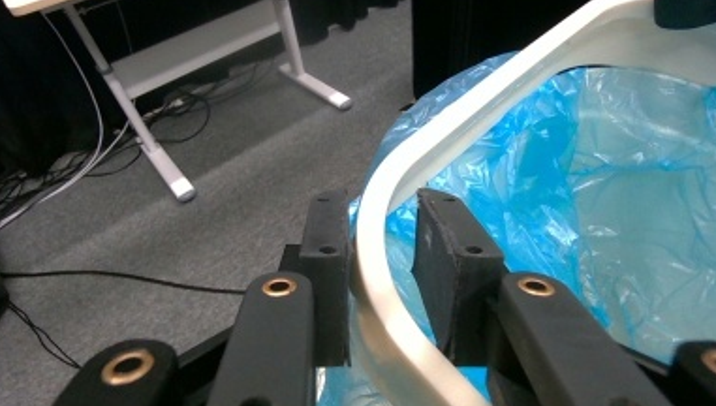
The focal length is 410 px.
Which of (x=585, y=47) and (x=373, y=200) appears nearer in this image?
(x=373, y=200)

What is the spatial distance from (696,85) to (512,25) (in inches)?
48.95

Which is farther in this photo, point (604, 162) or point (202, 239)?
point (202, 239)

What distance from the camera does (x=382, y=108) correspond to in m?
1.719

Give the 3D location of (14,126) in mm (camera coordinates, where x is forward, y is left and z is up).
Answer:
(1472, 1292, 286)

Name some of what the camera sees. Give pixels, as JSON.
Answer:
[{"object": "ring", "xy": [508, 96]}]

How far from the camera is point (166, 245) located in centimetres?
132.5

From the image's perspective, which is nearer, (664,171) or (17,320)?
(664,171)

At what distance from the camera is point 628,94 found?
0.179 m

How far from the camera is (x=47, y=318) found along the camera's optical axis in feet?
3.862

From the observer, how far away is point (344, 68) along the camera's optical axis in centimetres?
195.8

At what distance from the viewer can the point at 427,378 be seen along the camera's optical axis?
0.247 ft

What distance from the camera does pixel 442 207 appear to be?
0.096 m

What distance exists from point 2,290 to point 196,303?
61.0 centimetres

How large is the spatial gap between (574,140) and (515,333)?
15.3cm

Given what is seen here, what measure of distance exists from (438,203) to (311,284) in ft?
0.133

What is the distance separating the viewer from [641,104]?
7.01 inches

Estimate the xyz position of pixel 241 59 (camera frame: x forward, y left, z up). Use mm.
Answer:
(2017, 586, 720)
